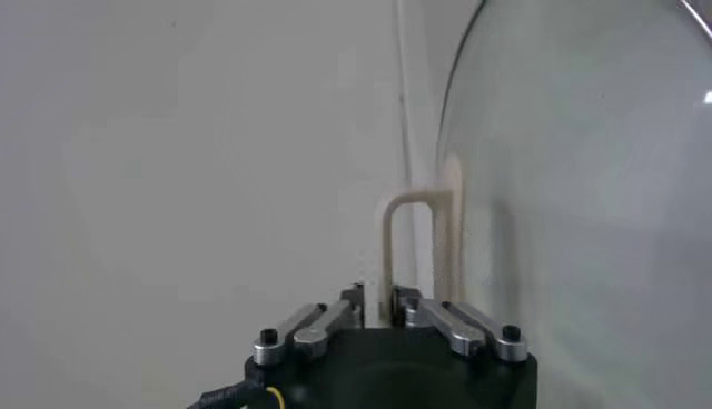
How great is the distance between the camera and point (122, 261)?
552mm

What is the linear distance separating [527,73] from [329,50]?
39.6cm

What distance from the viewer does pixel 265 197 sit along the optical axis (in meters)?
0.546

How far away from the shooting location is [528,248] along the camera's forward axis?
198 millimetres

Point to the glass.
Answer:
(580, 167)

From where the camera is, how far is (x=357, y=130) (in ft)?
1.757

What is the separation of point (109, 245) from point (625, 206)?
0.634m

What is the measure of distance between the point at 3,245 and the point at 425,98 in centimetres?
64.3

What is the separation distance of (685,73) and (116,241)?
647 millimetres

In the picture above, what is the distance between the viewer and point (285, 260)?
21.93 inches

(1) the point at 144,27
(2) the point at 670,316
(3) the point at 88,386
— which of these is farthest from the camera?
(3) the point at 88,386

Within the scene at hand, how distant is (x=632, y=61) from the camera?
0.119 m

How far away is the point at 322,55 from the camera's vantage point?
523 millimetres

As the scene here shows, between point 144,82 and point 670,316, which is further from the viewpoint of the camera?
point 144,82

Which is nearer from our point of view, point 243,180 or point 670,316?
point 670,316

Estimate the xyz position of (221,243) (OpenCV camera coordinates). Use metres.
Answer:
(-0.209, 0.054, 0.553)

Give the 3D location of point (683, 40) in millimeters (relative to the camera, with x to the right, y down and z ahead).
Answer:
(92, -47, 102)

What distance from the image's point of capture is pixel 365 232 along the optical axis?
1.813 ft
